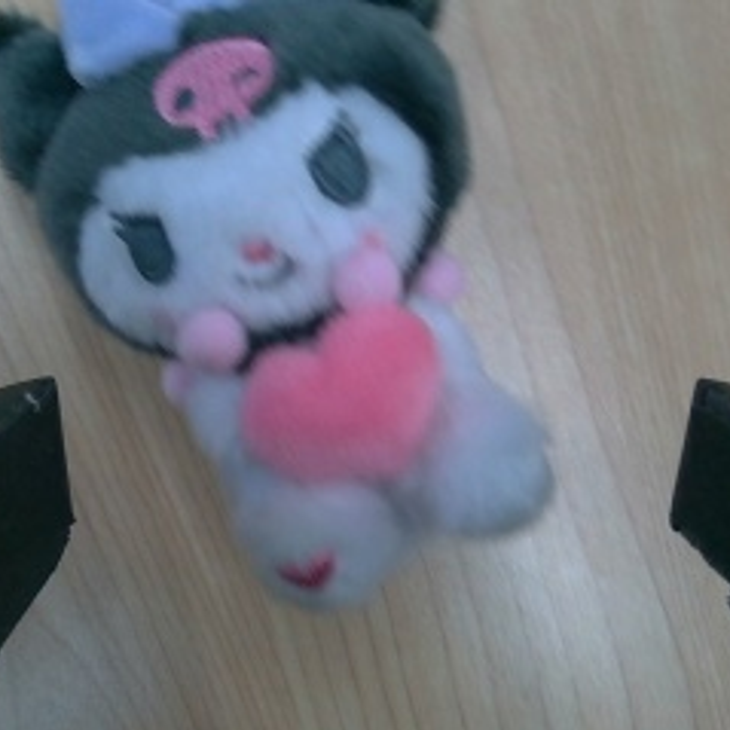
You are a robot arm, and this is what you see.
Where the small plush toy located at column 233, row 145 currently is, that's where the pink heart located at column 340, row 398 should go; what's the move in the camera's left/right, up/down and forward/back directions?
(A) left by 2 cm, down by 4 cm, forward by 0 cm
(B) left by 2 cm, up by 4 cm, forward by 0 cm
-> B
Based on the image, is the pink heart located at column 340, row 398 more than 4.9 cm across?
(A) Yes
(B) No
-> B
